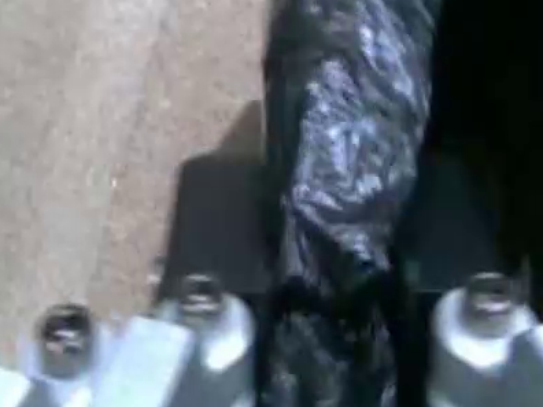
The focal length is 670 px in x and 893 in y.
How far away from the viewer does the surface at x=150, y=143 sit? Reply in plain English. The z-distance from the camera to the surface at x=150, y=143 is 363 millimeters.
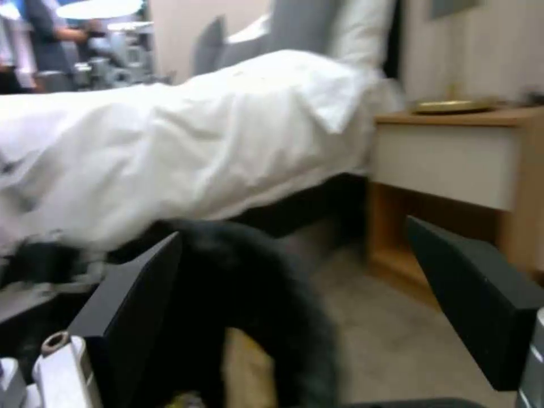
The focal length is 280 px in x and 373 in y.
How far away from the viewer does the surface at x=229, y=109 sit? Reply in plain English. The z-distance from the camera to the surface at x=229, y=109 is 675 millimeters.
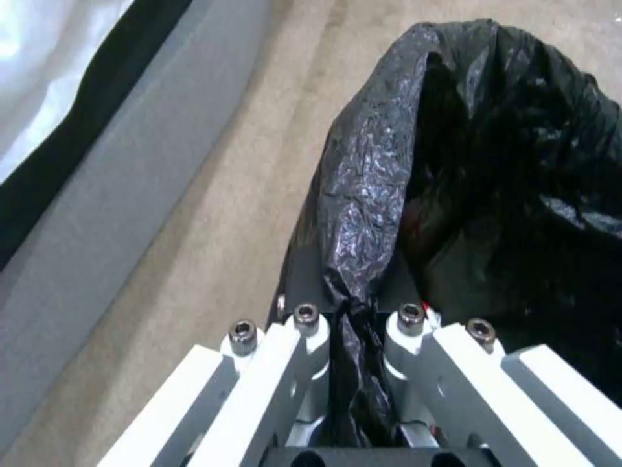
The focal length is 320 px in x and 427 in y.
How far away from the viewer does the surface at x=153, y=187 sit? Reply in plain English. The z-distance from the camera to the surface at x=153, y=187 is 518 millimeters.
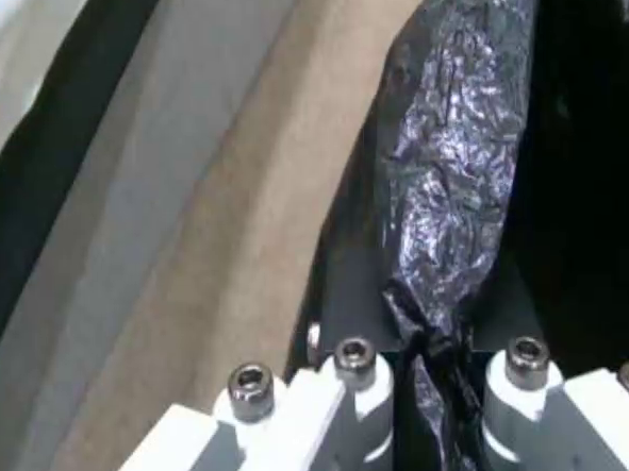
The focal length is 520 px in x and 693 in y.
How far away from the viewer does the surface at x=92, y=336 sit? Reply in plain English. The z-distance from the camera to the surface at x=92, y=336 is 529 millimeters.
